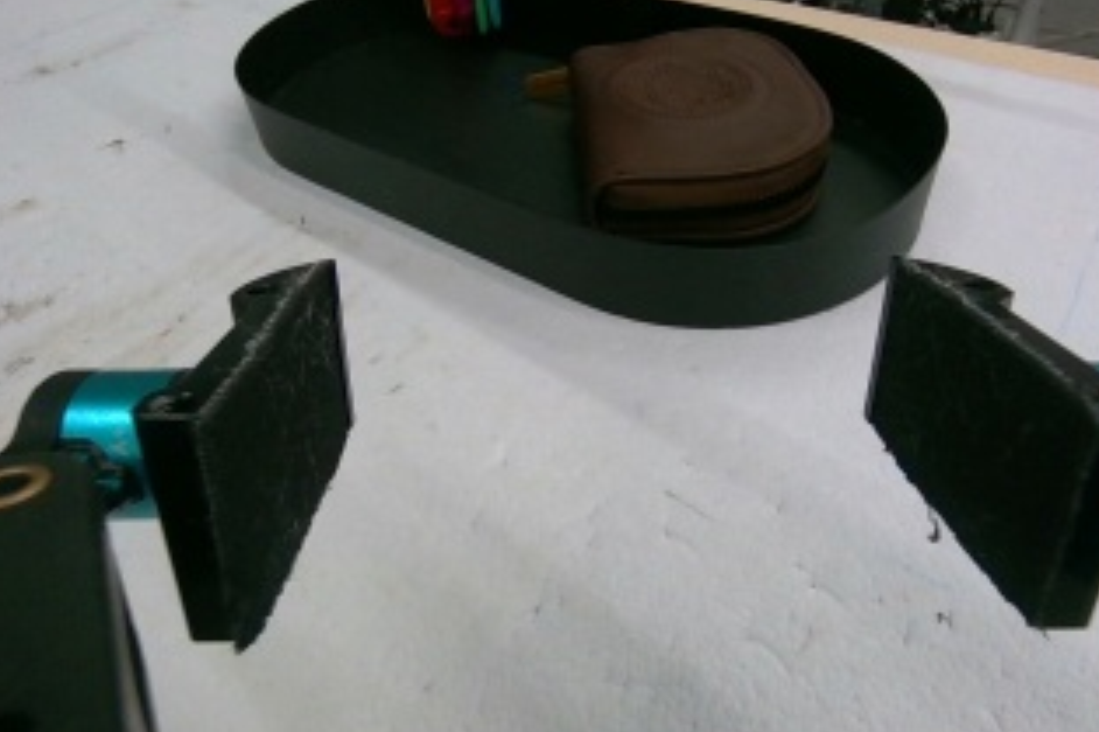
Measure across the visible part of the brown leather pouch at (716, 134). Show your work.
Actual span ≈ 8.0 cm
Opposite edges: (583, 150), (830, 121)
Span in the image = sqrt((830 - 583)^2 + (150 - 121)^2) = 249 px
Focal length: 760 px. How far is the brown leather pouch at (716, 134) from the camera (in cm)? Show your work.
Distance = focal length * actual span / span in the image = 760 * 8.0 / 249 = 24.4 cm
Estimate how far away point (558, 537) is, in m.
0.178
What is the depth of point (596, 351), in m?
0.221
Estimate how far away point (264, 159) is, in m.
0.320
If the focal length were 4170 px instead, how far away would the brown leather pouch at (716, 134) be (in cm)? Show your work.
Distance = focal length * actual span / span in the image = 4170 * 8.0 / 249 = 134.0 cm
